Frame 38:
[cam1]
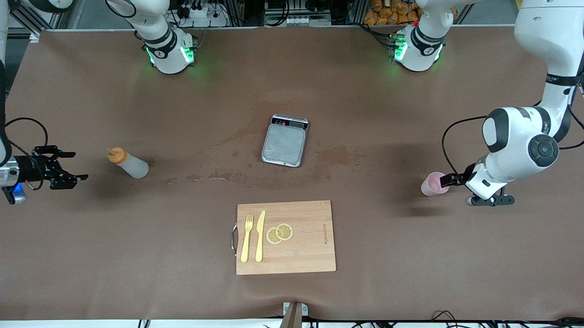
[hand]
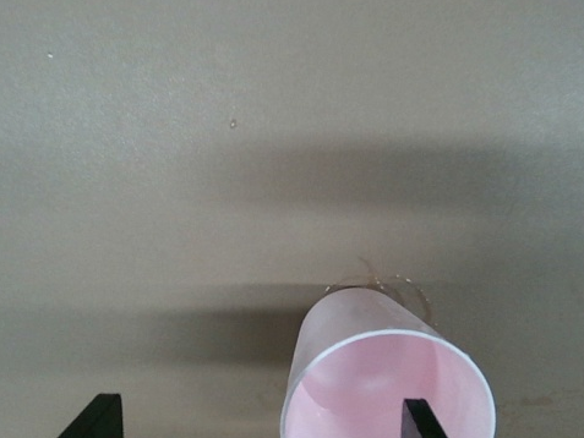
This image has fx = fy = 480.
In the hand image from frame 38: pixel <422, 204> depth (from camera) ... 23.8 cm
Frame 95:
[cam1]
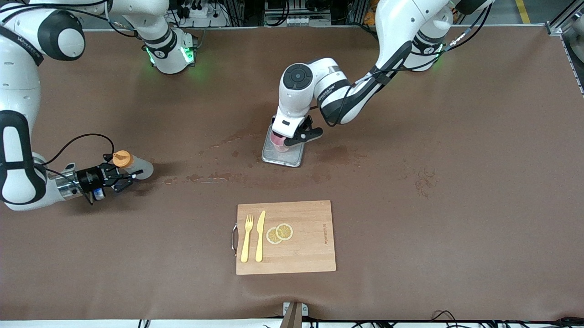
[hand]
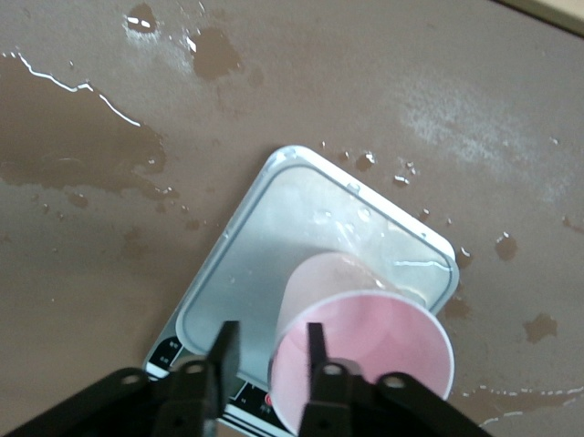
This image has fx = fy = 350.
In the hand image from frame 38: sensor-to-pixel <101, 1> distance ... 21.9 cm
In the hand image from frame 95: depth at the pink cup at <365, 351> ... 21.5 cm
